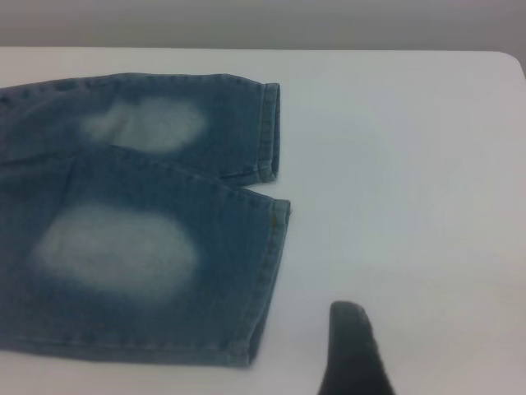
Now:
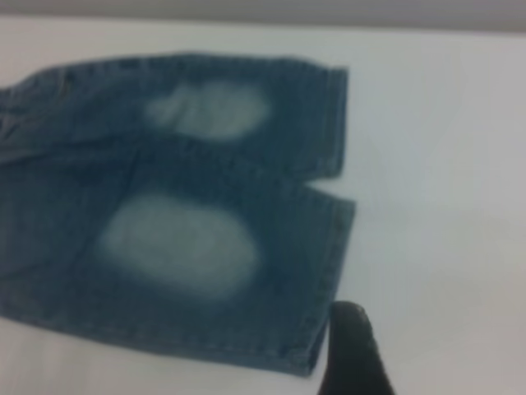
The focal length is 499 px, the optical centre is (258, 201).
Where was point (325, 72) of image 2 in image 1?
[258, 85]
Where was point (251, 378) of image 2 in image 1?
[192, 375]
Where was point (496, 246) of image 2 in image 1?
[422, 234]
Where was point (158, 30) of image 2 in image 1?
[95, 54]
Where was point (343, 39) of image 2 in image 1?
[274, 58]
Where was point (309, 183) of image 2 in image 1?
[245, 187]
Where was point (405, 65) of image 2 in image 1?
[332, 79]
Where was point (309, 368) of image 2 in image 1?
[249, 358]
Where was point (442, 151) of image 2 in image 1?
[369, 153]
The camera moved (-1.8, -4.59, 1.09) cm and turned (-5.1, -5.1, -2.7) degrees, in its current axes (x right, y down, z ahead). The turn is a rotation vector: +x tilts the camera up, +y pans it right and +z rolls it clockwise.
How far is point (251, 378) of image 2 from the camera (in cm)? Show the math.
Match in image 1: (192, 375)
Lens distortion: small
Corrected for the turn = (192, 375) rotated by (5.1, 5.1, 2.7) degrees = (231, 323)
Parallax in y = 323 − 378 = -55 px
Pixels from centre = 323 − 201 = 122 px
Depth = (focal length × move down − pixels from centre × move ahead) / parallax = (499 × (-4.59) − 122 × 1.09) / (-55) = (-2290.41 − 132.98) / (-55) = -2423.39 / (-55) = 44.1 cm
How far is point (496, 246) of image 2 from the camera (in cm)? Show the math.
Match in image 1: (422, 234)
Lens distortion: small
Corrected for the turn = (422, 234) rotated by (5.1, 5.1, 2.7) degrees = (472, 199)
Parallax in y = 199 − 246 = -47 px
Pixels from centre = 199 − 201 = -2 px
Depth = (focal length × move down − pixels from centre × move ahead) / parallax = (499 × (-4.59) − (-2) × 1.09) / (-47) = (-2290.41 − (-2.18)) / (-47) = -2288.23 / (-47) = 48.7 cm
